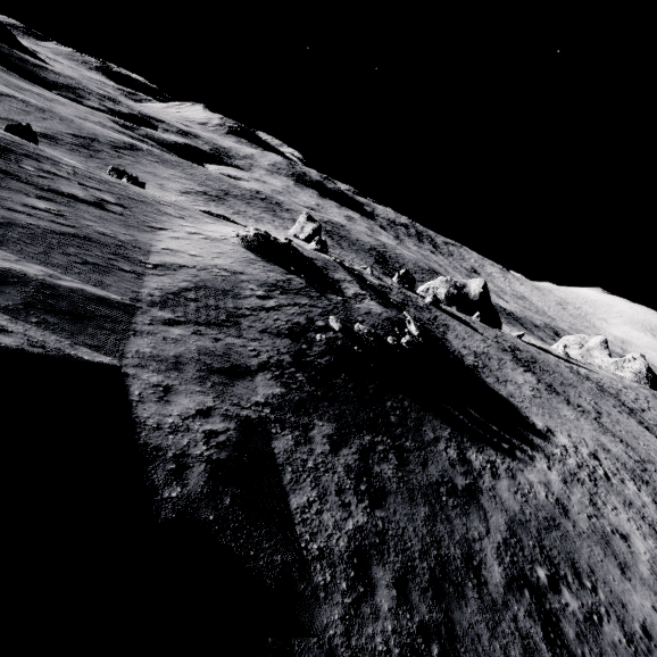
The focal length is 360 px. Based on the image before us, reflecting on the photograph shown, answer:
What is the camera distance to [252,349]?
44.7 ft

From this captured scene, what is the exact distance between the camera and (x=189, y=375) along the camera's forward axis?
10.1 m

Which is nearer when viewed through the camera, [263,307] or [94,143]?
[263,307]

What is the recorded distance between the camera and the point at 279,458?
9.19m

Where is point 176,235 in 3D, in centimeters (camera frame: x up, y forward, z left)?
(479, 1898, 787)

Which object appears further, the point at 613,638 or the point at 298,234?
the point at 298,234

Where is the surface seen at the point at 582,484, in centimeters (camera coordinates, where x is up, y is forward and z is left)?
(-803, 1851, -1305)

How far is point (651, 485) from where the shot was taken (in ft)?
74.9

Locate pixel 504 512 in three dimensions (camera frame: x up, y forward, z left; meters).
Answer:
(-6.67, 13.09, -6.38)

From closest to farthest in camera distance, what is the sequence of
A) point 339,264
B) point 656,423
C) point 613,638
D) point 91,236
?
point 613,638 < point 91,236 < point 339,264 < point 656,423

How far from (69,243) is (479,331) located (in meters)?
39.4

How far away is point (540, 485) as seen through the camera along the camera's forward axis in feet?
53.5

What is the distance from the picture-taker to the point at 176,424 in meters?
7.86

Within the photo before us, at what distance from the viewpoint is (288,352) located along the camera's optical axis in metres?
14.7

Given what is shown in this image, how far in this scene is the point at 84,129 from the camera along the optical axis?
65.7m

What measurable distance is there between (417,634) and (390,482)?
4211mm

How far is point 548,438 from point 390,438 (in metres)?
14.5

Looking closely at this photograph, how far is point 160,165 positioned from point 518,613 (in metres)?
79.7

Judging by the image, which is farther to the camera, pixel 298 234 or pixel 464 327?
pixel 298 234

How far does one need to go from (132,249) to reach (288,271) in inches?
353

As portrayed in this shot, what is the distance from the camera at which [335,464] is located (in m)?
10.3

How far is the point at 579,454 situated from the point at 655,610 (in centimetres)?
1127

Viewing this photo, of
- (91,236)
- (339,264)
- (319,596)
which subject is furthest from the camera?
(339,264)
